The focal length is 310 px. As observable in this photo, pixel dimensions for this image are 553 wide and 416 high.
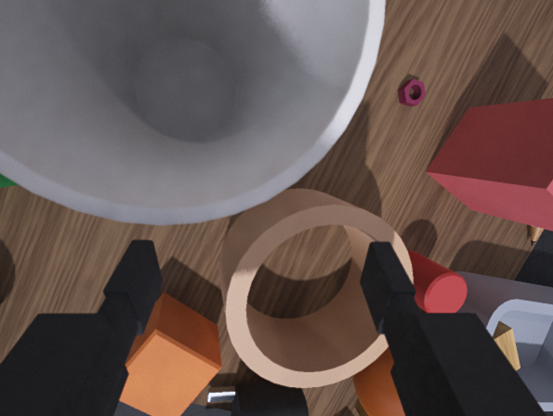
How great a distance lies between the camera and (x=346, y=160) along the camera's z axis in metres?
0.184

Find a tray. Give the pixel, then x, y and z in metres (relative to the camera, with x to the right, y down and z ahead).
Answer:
[530, 331], at (0.207, 0.101, 0.250)

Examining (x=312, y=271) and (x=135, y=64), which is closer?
(x=135, y=64)

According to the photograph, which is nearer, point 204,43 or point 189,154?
point 189,154

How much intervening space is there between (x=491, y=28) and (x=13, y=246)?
0.291m

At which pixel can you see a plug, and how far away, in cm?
(259,410), 17.3 cm

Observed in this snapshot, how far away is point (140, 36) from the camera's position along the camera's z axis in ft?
0.425

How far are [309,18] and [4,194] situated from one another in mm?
159

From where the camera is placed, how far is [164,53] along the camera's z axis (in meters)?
0.146

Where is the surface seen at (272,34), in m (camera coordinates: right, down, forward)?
(-0.001, -0.054, 0.097)

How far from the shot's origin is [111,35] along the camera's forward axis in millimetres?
111

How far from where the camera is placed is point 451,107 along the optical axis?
0.634ft

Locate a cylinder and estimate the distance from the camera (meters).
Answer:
(436, 286), 0.171 meters

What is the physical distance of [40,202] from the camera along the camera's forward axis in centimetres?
15.0

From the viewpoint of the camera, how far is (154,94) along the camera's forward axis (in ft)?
0.487

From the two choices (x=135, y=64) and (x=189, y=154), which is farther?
(x=135, y=64)

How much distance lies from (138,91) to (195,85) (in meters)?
0.027

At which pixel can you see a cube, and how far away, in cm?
(171,360), 14.2 cm

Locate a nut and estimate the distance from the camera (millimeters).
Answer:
(416, 89), 182 millimeters

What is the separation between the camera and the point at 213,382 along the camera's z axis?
194 millimetres

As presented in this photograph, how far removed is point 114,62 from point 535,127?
0.624ft

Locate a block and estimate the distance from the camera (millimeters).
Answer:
(512,162), 150 millimeters

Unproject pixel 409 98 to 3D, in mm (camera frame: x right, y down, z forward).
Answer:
(76, -62, 178)
